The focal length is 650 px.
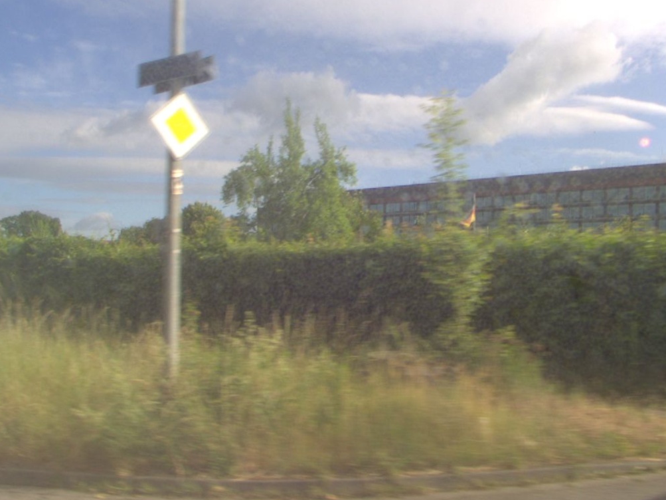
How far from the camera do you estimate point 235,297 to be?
11.8 meters

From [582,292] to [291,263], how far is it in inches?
188

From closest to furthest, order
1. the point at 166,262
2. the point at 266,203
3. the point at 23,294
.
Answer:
1. the point at 166,262
2. the point at 23,294
3. the point at 266,203

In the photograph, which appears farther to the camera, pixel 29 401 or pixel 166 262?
pixel 166 262

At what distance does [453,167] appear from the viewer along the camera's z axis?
292 inches

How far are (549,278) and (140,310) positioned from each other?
320 inches

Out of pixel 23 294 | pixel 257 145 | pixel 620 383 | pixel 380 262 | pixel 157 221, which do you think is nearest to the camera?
pixel 620 383

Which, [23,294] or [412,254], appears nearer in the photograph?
[412,254]

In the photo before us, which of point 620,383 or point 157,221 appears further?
point 157,221

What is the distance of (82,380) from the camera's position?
6604mm

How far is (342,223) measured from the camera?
18.2 metres

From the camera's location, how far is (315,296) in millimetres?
11157

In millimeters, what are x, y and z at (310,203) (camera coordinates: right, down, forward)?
(-634, -1205, 17672)

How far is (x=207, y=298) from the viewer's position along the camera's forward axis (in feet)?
40.4

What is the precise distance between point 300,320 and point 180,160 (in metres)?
5.85

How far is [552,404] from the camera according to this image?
629cm

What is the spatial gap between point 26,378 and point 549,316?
6554 millimetres

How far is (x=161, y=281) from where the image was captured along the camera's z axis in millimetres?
12923

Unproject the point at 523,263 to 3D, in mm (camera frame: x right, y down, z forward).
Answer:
(2713, 187, 9428)

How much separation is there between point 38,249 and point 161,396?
10422 millimetres

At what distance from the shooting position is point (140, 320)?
42.2 feet

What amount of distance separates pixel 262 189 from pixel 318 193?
1695 millimetres

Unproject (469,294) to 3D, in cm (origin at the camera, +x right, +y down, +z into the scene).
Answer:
(144, 46, 698)
